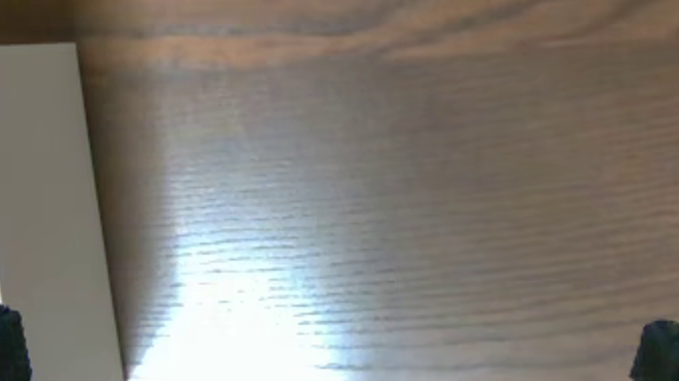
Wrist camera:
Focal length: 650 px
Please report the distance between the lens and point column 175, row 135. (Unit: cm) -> 32.8 cm.
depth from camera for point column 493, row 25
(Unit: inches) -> 12.3 in.
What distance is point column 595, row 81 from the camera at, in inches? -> 12.4 in.
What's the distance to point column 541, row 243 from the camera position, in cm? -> 33.6 cm.
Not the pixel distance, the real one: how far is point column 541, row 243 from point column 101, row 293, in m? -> 0.225 m.
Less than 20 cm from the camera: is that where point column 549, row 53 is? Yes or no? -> No.
